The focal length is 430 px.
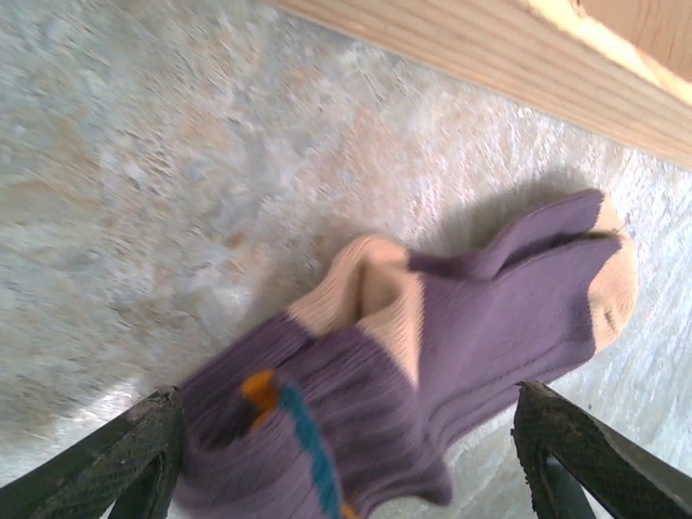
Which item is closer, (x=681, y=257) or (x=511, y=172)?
(x=511, y=172)

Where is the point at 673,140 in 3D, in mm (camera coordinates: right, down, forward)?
(147, -54, 187)

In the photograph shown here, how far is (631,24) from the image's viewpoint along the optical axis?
14.9 centimetres

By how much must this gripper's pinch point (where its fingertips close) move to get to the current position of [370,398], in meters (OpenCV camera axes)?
(0.006, 0.007, 0.028)

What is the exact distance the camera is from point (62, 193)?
9.2 cm

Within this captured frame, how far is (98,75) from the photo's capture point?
0.300 feet

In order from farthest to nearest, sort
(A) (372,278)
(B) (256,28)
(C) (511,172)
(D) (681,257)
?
1. (D) (681,257)
2. (C) (511,172)
3. (A) (372,278)
4. (B) (256,28)

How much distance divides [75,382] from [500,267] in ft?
0.457

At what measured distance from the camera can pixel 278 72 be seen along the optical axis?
113mm

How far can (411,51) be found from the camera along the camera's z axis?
125 mm

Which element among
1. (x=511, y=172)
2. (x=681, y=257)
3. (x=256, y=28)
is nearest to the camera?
(x=256, y=28)

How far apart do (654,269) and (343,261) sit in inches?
9.38

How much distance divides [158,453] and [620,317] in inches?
7.97

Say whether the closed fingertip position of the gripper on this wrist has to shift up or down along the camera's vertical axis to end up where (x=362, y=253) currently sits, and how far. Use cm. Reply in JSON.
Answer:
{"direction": "up", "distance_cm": 3.5}

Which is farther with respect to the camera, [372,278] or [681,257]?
[681,257]

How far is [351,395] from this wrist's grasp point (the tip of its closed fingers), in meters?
0.027

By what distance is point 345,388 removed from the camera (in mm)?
122

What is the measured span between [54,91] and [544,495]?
12.9 centimetres

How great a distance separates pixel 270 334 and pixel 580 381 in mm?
204

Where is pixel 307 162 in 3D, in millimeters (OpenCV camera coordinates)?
(-11, -29, 123)

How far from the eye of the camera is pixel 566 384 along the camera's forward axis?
233mm

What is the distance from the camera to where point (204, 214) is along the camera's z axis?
110mm

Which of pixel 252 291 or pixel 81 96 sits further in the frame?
pixel 252 291

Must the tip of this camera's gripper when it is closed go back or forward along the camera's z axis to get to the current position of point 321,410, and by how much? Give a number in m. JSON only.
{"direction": "forward", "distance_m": 0.024}

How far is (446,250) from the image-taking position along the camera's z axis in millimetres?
160

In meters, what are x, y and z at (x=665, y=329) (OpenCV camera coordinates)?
(0.226, 0.048, 0.295)

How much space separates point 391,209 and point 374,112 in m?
0.031
